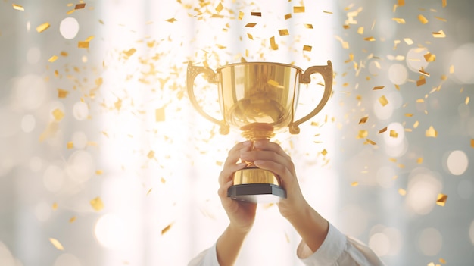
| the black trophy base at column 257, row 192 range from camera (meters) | 1.6 |
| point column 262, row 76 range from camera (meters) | 1.7 |
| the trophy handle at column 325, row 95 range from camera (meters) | 1.7 |
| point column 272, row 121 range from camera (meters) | 1.7 |
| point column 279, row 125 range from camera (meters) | 1.7 |
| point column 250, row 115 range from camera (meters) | 1.7 |
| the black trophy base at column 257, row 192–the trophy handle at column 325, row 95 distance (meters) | 0.3 |
